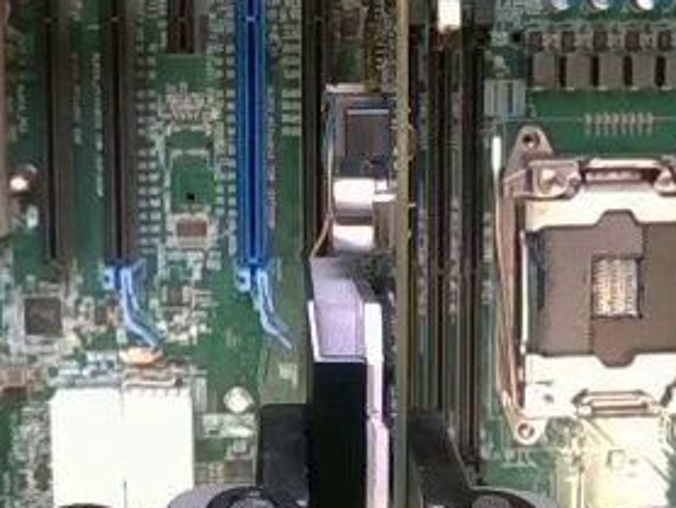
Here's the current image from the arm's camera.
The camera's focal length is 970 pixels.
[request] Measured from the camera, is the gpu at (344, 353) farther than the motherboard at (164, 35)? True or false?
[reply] False
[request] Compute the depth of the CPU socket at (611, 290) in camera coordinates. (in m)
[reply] 0.312 m
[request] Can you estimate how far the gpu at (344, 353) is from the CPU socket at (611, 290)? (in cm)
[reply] 19.0 cm
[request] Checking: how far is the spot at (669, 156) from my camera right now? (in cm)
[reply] 30.3 cm
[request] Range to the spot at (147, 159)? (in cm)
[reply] 29.4 cm
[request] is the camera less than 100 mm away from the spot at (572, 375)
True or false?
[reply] False
